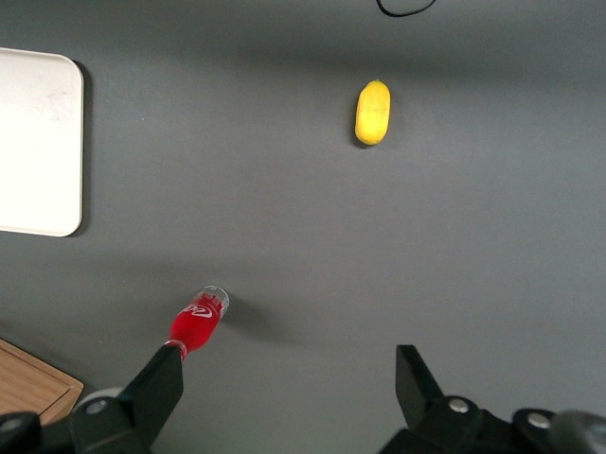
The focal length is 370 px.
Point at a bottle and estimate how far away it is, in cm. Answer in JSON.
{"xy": [192, 326], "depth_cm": 45.8}
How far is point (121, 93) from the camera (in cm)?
53.6
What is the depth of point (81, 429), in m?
0.090
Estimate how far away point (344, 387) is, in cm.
61.7
